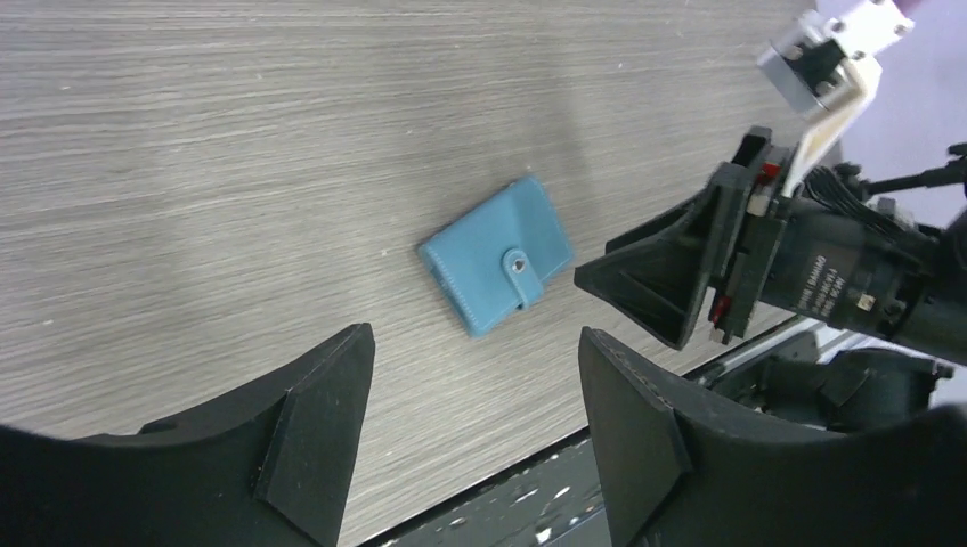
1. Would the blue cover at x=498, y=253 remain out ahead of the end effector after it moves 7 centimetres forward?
Yes
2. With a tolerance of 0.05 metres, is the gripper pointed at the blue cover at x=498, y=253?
No
